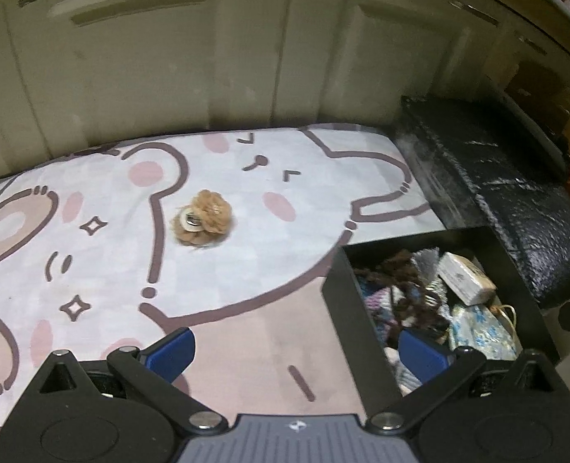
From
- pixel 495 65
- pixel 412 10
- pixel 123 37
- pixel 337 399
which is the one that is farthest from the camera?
pixel 495 65

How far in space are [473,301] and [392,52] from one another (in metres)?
0.348

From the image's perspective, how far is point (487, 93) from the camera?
44.3 cm

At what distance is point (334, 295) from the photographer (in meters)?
0.259

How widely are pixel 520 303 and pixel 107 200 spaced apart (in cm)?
48.2

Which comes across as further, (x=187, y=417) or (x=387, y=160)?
(x=387, y=160)

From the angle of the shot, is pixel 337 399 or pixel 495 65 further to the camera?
pixel 495 65

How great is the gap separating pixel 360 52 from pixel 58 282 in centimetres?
46.4

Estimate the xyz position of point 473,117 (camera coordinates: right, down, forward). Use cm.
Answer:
(30.2, -19.3, 40.8)

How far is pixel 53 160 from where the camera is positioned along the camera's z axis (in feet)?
1.182

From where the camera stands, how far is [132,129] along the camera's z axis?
38.5cm

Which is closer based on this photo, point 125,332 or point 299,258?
point 125,332

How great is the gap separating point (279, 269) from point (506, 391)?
0.250 m

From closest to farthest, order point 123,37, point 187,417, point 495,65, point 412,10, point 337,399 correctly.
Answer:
1. point 187,417
2. point 337,399
3. point 123,37
4. point 412,10
5. point 495,65

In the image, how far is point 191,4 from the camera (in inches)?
10.54

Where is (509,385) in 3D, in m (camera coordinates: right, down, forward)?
(0.062, 0.041, 0.060)

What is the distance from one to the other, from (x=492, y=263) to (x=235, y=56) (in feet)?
1.298

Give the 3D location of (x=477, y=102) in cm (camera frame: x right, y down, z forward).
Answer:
(34.9, -24.7, 45.0)

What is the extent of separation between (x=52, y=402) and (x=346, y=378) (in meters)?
0.233

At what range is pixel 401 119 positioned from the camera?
1.425 feet

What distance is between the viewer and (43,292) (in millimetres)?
246

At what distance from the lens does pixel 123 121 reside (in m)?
0.369

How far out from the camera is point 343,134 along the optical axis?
0.444 meters
